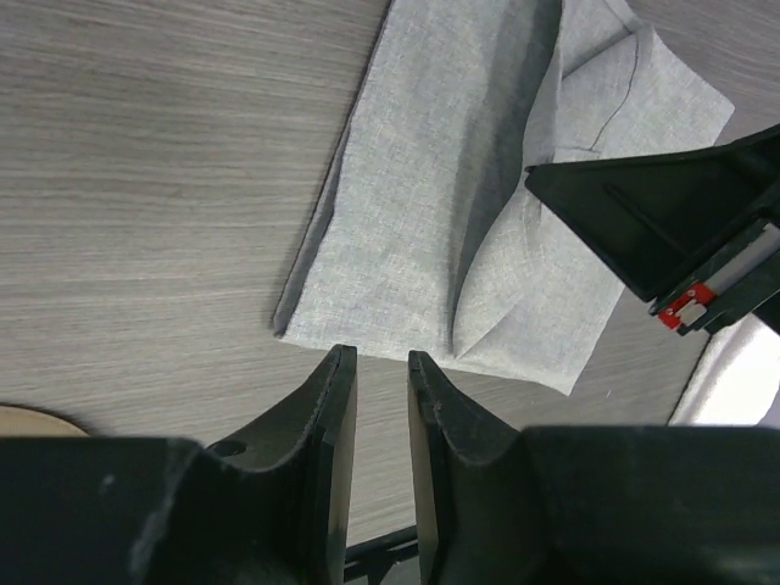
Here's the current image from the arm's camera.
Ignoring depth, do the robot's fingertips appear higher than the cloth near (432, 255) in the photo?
no
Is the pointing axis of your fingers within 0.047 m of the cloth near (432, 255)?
no
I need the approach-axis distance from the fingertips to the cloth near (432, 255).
about 125 mm
